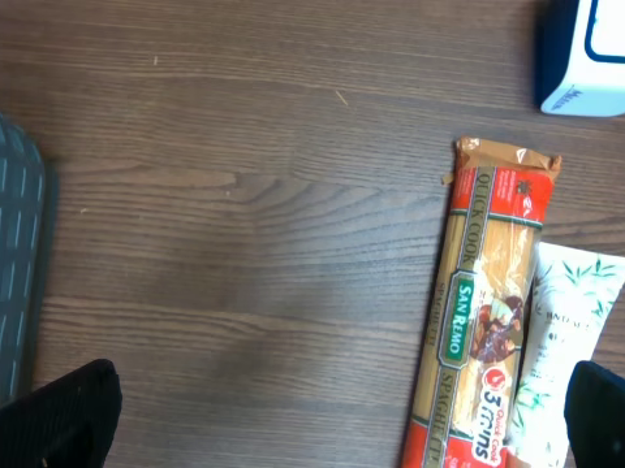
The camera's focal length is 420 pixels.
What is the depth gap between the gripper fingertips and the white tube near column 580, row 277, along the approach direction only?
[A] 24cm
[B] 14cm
A
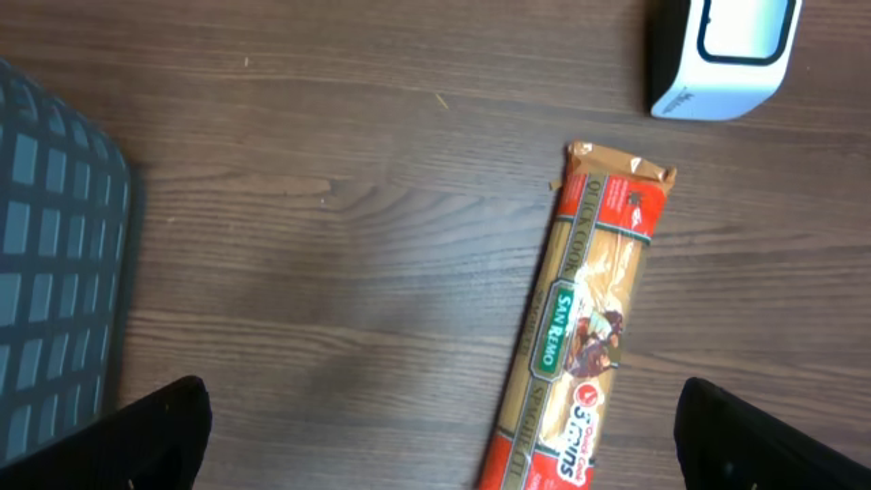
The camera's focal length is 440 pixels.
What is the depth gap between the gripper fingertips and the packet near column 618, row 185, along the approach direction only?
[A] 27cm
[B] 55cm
A
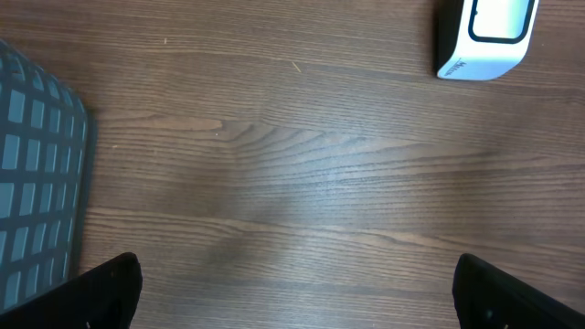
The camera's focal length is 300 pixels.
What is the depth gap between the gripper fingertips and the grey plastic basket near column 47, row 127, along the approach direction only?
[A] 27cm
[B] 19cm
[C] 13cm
B
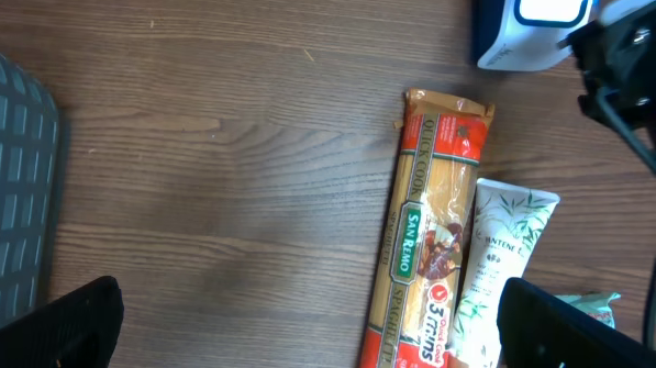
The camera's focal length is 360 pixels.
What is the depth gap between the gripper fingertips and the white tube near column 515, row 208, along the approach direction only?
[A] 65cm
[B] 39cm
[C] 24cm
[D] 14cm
C
